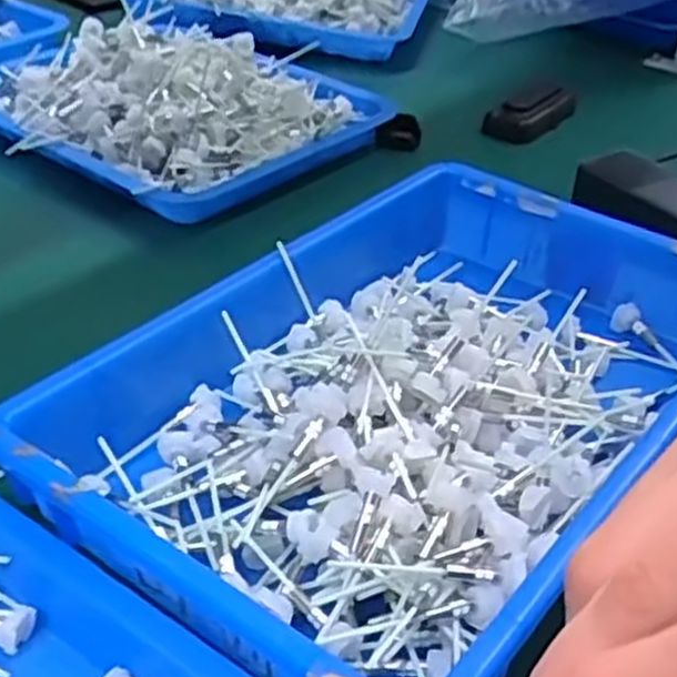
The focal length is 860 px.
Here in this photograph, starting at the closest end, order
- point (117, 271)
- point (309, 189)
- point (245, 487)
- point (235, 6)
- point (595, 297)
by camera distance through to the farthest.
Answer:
point (245, 487), point (595, 297), point (117, 271), point (309, 189), point (235, 6)

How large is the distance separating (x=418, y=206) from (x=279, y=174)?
0.422 feet

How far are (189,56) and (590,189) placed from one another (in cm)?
32.3

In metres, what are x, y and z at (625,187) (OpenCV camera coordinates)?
(0.198, -0.103, 0.601)

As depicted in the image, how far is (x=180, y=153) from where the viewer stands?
64.6cm

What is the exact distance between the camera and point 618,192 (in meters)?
0.599

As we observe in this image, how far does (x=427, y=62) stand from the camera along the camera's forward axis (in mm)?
933

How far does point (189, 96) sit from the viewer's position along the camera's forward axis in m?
0.683

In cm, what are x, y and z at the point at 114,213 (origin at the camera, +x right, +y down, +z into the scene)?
(-16.2, -8.9, 65.5)

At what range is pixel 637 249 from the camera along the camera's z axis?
524mm

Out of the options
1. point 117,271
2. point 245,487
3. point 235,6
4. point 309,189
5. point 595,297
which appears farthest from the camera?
point 235,6

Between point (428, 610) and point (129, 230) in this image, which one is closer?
point (428, 610)

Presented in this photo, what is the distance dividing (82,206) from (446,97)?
18.08 inches

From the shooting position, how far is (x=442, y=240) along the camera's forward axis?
1.977 feet

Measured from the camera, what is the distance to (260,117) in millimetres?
684

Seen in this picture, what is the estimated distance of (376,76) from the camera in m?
0.926

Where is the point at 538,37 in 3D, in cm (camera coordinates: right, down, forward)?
(21.8, -32.3, 96.4)

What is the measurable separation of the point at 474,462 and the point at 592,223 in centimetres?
21.4

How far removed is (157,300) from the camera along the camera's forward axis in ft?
2.077

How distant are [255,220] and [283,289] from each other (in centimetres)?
20.6

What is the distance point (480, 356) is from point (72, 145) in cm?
39.1

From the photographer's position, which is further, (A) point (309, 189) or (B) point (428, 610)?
(A) point (309, 189)

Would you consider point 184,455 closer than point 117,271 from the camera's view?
Yes
